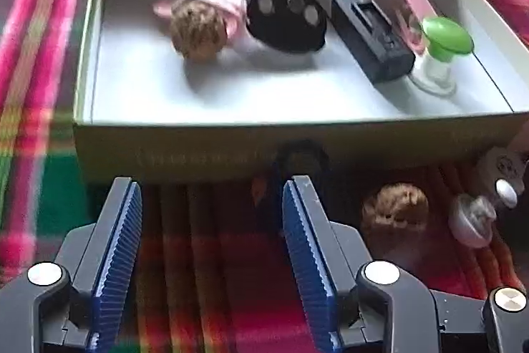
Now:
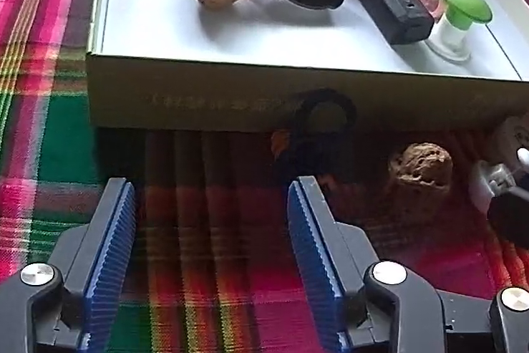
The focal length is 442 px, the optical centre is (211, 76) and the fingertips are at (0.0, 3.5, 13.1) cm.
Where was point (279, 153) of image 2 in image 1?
[259, 199]
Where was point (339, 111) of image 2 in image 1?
[313, 160]
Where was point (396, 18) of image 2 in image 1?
[376, 57]
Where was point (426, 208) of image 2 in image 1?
[401, 249]
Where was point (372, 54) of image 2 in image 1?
[354, 95]
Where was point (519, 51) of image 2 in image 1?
[506, 77]
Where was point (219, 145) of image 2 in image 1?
[202, 197]
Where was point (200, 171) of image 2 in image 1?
[185, 222]
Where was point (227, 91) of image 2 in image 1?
[210, 145]
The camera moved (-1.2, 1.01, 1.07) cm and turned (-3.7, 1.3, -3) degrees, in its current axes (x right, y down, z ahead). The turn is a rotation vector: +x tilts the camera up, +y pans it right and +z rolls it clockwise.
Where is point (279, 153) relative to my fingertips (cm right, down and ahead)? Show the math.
Match in image 1: (259, 199)
Lens distortion: small
Corrected for the turn = (259, 199) rotated by (3.7, -1.3, 3) degrees = (243, 171)
Disparity in x = 243 - 279 = -36 px
Pixels from centre = 243 - 211 = 32 px
Depth = (focal length · move right - pixels from centre · move ahead) / disparity = (442 · (-1.2) - 32 · 1.07) / (-36) = (-530.4 - 34.24) / (-36) = -564.64 / (-36) = 15.7 cm
Right of the camera = (x - centre x) · depth / focal length = (279 - 211) · 15.7 / 442 = 2.4 cm
Down from the camera = (y - centre y) · depth / focal length = (153 - 76) · 15.7 / 442 = 2.7 cm
Offset = (right, down, depth) - fingertips = (2.4, 2.7, 15.7) - (0.0, 3.5, 13.1) = (2.4, -0.8, 2.6) cm
If I closed now, would that point be between the fingertips? no
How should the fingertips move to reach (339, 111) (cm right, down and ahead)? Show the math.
Match in image 1: (313, 160)
Lens distortion: small
Corrected for the turn = (313, 160) rotated by (3.7, -1.3, 3) degrees = (298, 135)
Disparity in x = 298 - 339 = -41 px
Pixels from centre = 298 - 211 = 87 px
Depth = (focal length · move right - pixels from centre · move ahead) / disparity = (442 · (-1.2) - 87 · 1.07) / (-41) = (-530.4 - 93.09) / (-41) = -623.49 / (-41) = 15.2 cm
Right of the camera ≈ 4.6 cm
Down from the camera ≈ 1.2 cm
Offset = (right, down, depth) - fingertips = (4.6, 1.2, 15.2) - (0.0, 3.5, 13.1) = (4.6, -2.3, 2.1) cm
If I closed now, would that point be between the fingertips? no
